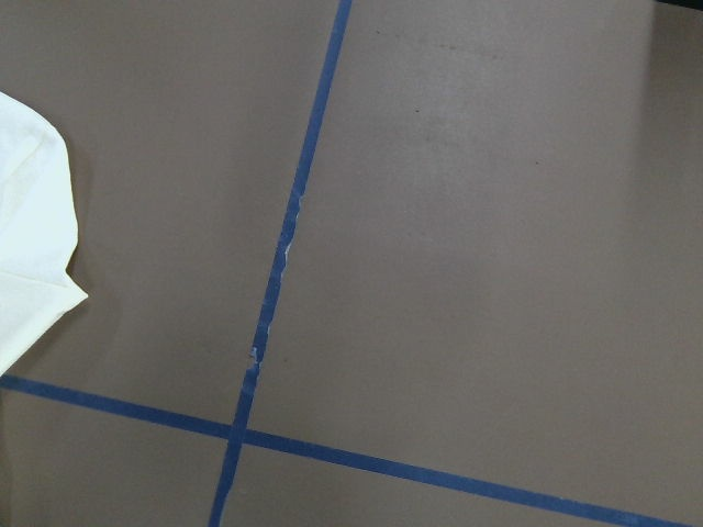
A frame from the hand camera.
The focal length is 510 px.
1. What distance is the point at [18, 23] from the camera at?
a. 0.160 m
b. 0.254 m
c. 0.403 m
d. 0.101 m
c.
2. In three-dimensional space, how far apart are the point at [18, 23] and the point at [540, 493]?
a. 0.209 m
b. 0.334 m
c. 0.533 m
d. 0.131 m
c.
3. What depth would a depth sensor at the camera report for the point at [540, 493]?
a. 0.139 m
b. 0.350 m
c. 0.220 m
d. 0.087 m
b.
